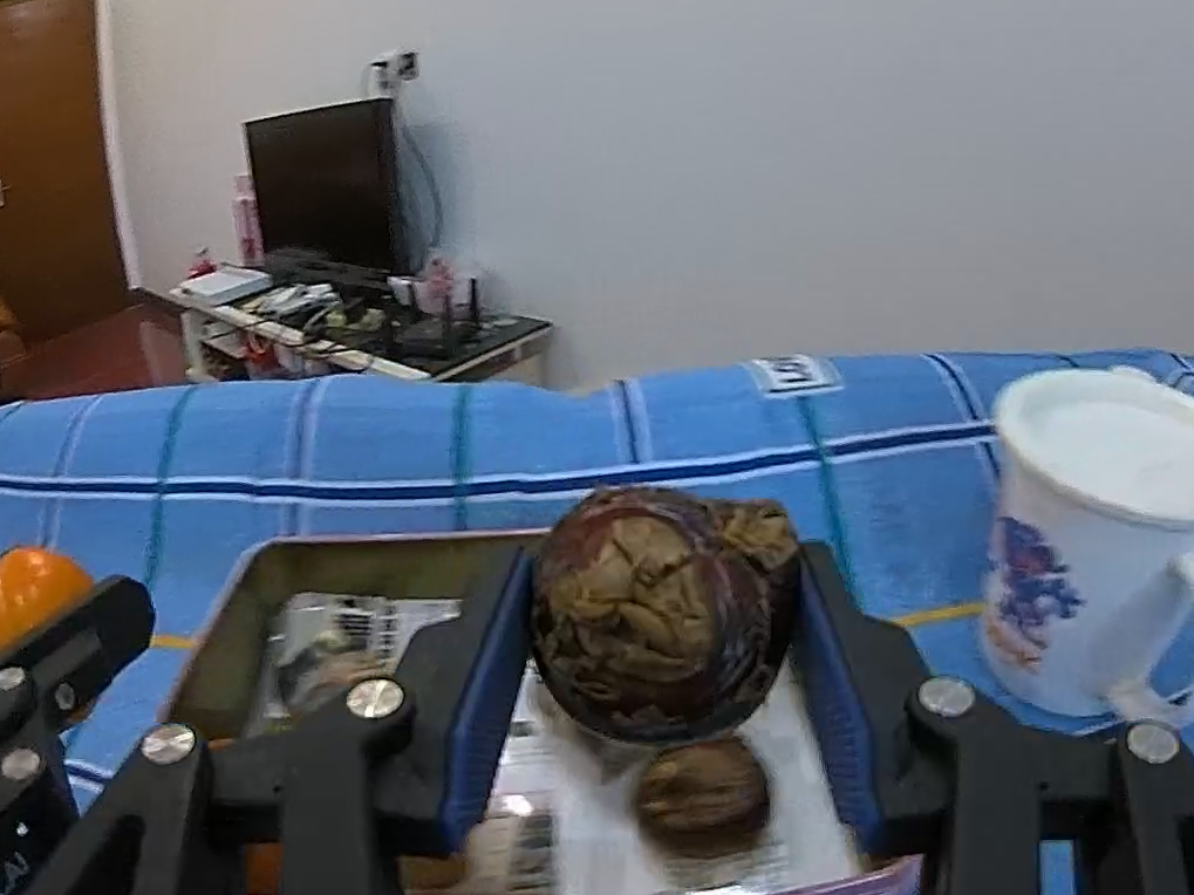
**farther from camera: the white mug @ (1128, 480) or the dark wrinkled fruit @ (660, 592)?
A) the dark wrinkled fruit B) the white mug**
B)

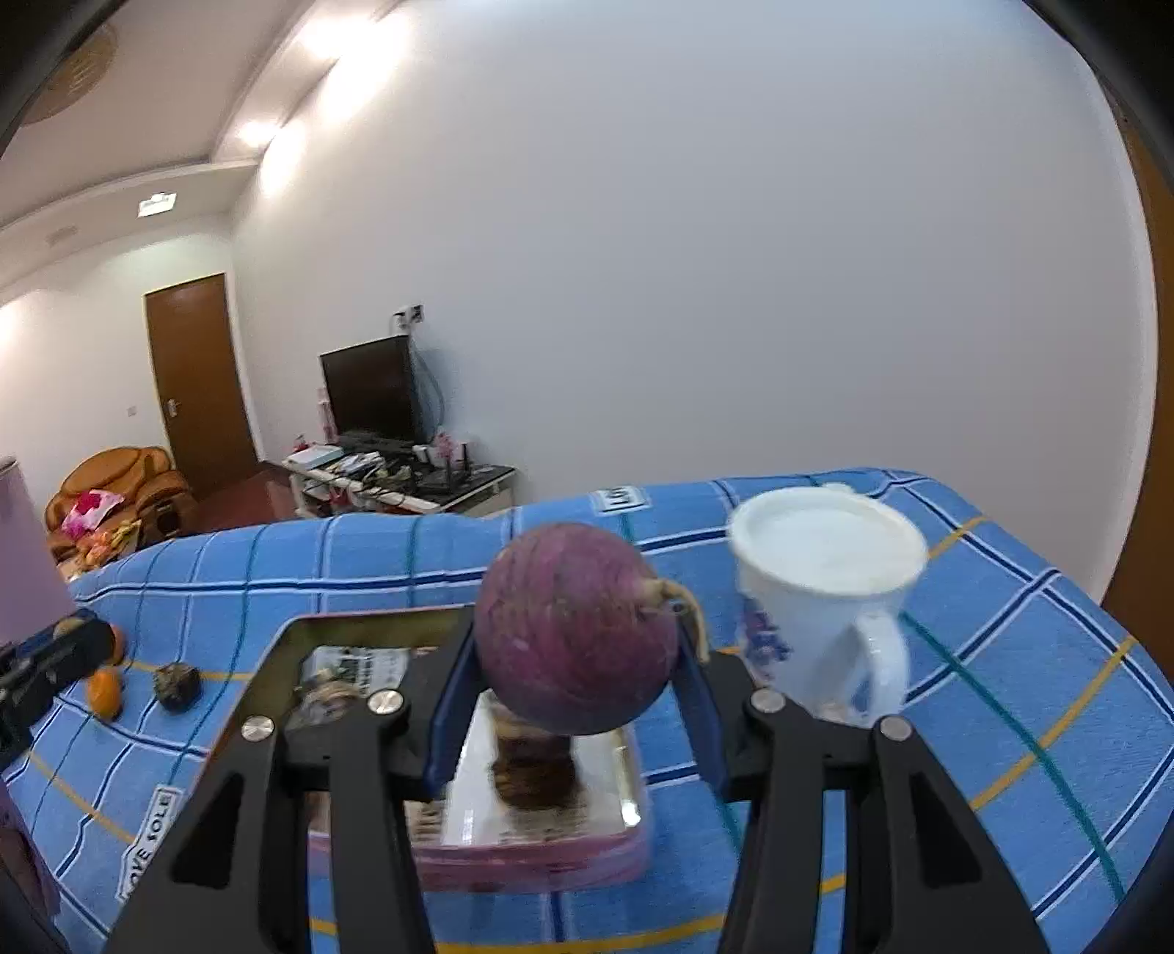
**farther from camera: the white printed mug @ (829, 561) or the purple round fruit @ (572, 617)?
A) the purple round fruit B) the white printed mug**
B)

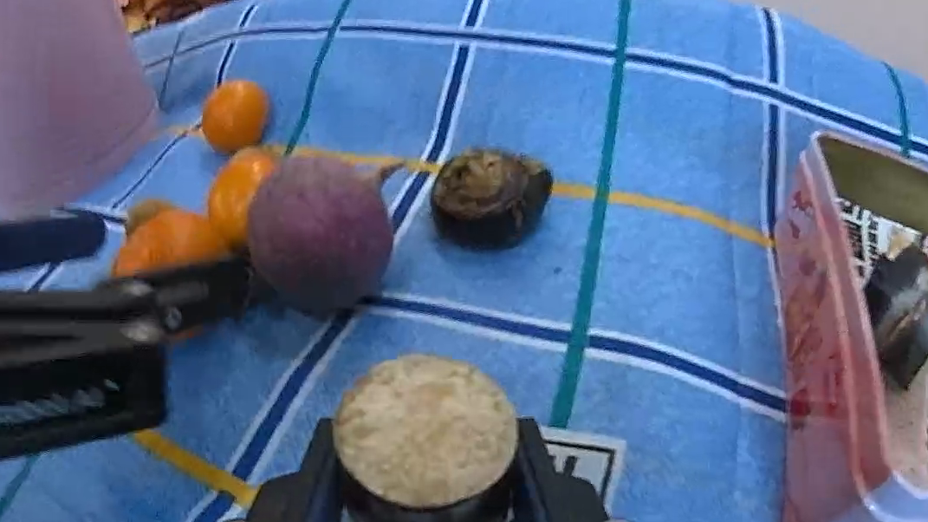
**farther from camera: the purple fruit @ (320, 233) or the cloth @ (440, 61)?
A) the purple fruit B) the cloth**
B)

